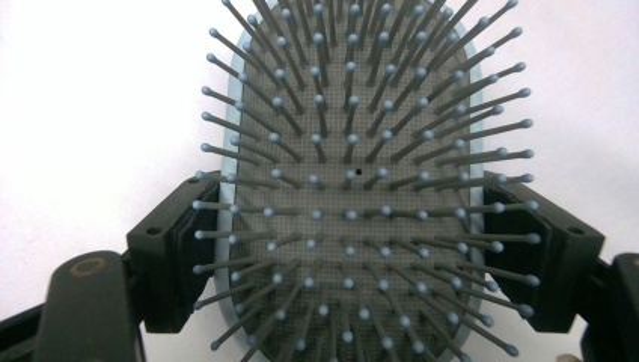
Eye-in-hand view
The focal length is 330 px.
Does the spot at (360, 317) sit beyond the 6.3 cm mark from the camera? Yes.
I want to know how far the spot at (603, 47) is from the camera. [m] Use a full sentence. In camera coordinates, the spot at (603, 47) has a depth of 0.124 m.
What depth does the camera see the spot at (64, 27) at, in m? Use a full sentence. In this image, the depth of the spot at (64, 27) is roughly 0.125 m.
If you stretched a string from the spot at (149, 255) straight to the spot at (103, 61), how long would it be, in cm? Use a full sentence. A straight line from the spot at (149, 255) to the spot at (103, 61) would be 9.8 cm long.
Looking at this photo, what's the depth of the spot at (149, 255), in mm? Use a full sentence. From the lens, the spot at (149, 255) is about 62 mm away.
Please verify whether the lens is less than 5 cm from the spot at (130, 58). No.
